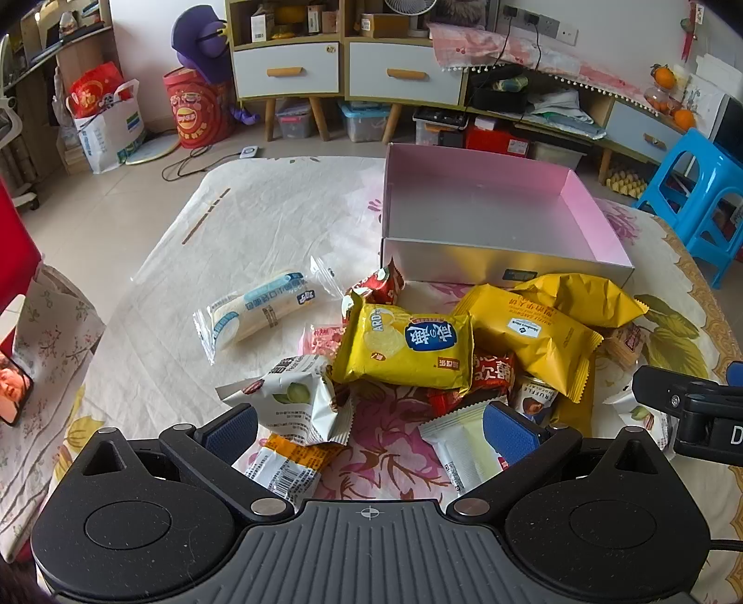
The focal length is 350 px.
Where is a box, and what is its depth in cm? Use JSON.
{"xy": [375, 23], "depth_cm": 75.9}
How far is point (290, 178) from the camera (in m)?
0.412
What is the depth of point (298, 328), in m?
0.277
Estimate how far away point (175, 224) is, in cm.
36.5
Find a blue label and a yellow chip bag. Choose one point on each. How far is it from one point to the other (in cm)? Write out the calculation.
Blue label: at (424, 336), depth ≈ 21.8 cm
Yellow chip bag: at (390, 344), depth ≈ 21.5 cm
Difference in the image plane ≈ 2.2 cm
Depth difference = 21.8 - 21.5 = 0.3 cm
Total distance = √(difference in the image plane² + depth difference²) = √(2.2² + 0.3²) = 2.2 cm
